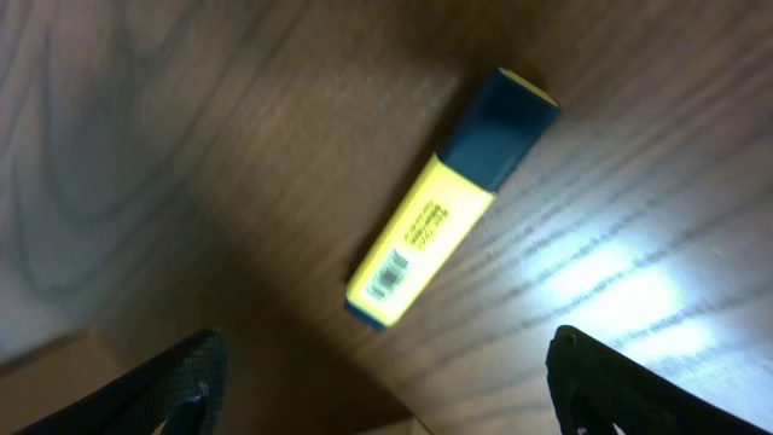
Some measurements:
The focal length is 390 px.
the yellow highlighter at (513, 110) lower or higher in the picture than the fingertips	Higher
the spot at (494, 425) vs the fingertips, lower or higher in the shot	Lower
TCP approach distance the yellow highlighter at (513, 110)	47 millimetres
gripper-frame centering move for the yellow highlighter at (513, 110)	Right 39 millimetres, then up 51 millimetres
